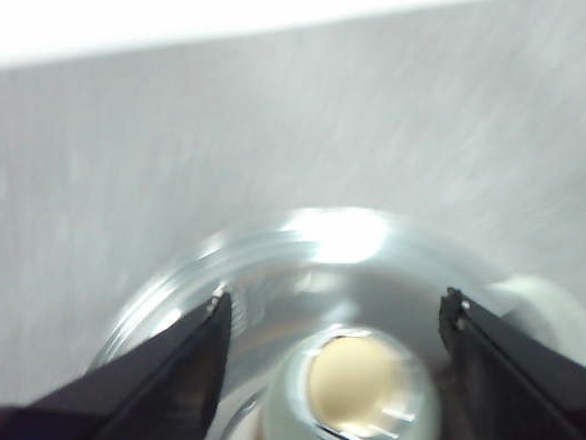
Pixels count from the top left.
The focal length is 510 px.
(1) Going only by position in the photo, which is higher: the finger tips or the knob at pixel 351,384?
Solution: the finger tips
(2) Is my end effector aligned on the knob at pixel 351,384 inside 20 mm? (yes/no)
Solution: no
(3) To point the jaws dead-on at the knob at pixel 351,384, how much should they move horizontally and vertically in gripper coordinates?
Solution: right: 5 mm / down: 52 mm
